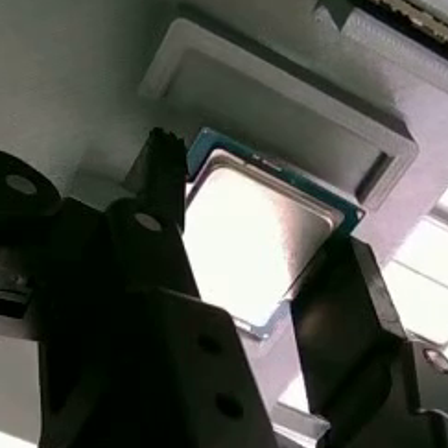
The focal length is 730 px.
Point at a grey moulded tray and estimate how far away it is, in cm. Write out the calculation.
Pixel: (222, 82)
Edges: (155, 54), (403, 173)
Size in the image = sqrt((403 - 155)**2 + (173 - 54)**2) = 275 px
Real size ~ 5.8 cm
Depth = focal length * real size / size in the image = 730 * 5.8 / 275 = 15.4 cm
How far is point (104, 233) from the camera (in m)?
0.11
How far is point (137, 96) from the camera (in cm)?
16.0
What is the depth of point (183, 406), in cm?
7.9
